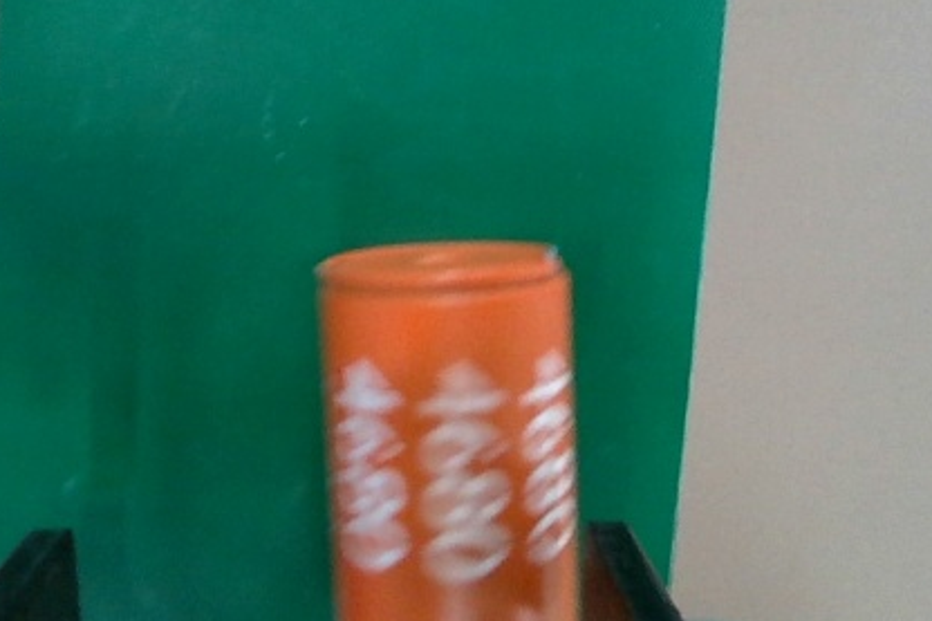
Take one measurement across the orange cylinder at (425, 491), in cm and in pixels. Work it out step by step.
Real size ~ 4.3 cm
Edges: (332, 494), (574, 487)
Size in pixels = sqrt((574 - 332)**2 + (494 - 487)**2) = 242 px
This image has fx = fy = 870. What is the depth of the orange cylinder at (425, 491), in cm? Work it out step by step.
Depth = focal length * real size / size in pixels = 870 * 4.3 / 242 = 15.5 cm
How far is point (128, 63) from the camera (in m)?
0.165
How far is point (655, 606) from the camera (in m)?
0.120
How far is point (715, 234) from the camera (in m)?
0.273
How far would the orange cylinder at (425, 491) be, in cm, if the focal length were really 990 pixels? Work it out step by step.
Depth = focal length * real size / size in pixels = 990 * 4.3 / 242 = 17.6 cm
